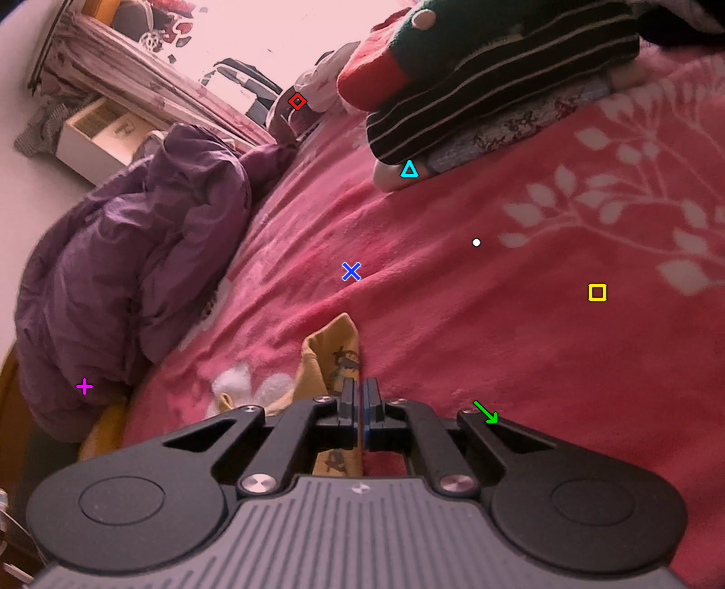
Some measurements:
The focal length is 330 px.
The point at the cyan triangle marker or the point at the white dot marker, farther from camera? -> point at the cyan triangle marker
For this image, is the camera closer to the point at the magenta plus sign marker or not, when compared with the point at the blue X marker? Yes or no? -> No.
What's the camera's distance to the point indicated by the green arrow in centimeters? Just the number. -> 8.3
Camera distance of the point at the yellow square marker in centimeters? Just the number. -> 10.6
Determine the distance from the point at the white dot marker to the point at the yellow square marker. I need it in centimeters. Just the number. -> 7.1
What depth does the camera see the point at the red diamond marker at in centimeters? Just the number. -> 62.3
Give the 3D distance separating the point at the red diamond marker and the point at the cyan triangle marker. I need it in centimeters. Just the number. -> 55.8
